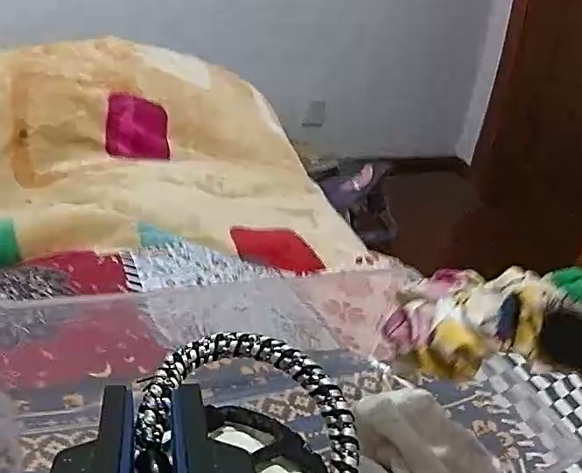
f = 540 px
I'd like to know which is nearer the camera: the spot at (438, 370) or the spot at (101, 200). the spot at (438, 370)
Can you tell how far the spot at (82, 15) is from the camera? 1.27 m
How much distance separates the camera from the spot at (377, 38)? 1.83 m
